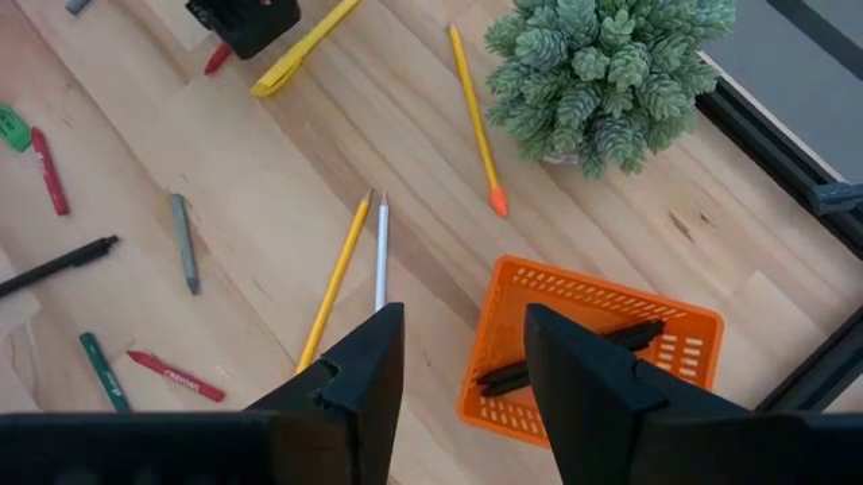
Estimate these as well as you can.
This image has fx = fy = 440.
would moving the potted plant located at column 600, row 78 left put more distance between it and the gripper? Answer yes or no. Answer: No
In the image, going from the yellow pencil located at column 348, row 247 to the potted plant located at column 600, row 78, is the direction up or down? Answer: Up
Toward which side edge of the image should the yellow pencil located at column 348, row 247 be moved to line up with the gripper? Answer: Right
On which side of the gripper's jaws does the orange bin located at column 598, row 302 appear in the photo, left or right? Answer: Right
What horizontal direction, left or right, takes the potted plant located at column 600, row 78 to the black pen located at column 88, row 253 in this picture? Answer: Left
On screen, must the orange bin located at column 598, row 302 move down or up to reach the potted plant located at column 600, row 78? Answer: Up
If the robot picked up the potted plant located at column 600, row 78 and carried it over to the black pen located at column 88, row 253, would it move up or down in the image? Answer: Down
